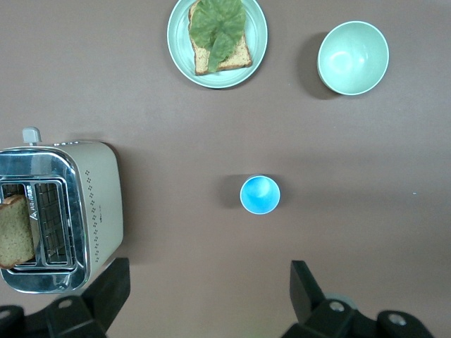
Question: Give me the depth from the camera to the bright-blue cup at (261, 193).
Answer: Roughly 60.1 centimeters.

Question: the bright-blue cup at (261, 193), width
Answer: Around 8.5 centimeters across.

